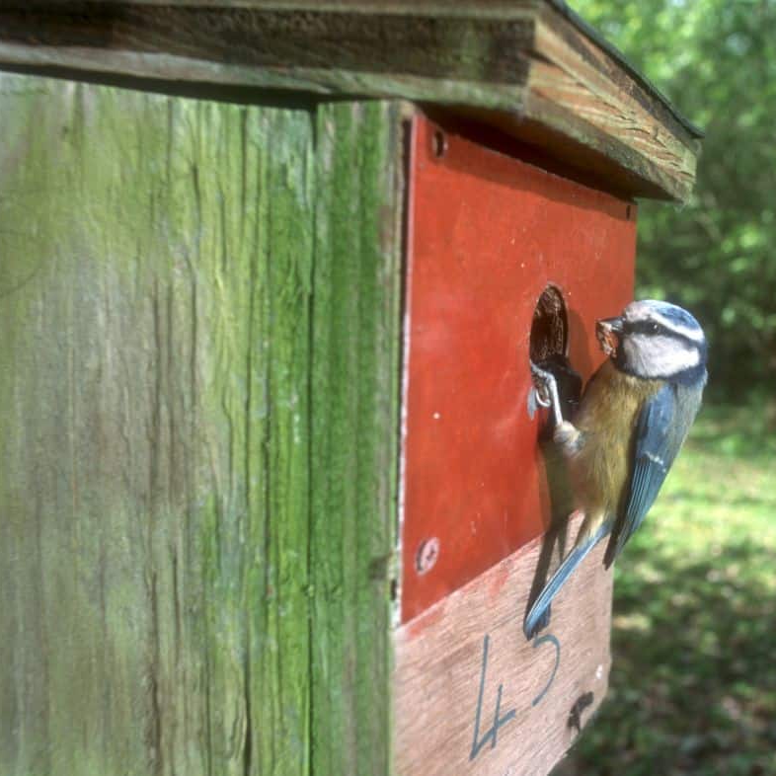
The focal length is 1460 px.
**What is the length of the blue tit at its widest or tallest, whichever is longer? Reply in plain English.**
The longest side of the blue tit is approximately 121 mm.

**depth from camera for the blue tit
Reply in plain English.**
From where the picture was taken, the blue tit is about 484 mm away.

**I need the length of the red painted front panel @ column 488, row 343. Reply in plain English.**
End to end, the red painted front panel @ column 488, row 343 spans about 122 mm.

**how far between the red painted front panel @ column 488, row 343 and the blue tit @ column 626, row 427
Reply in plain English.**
In the real scene, the red painted front panel @ column 488, row 343 and the blue tit @ column 626, row 427 are separated by 91 mm, point to point.

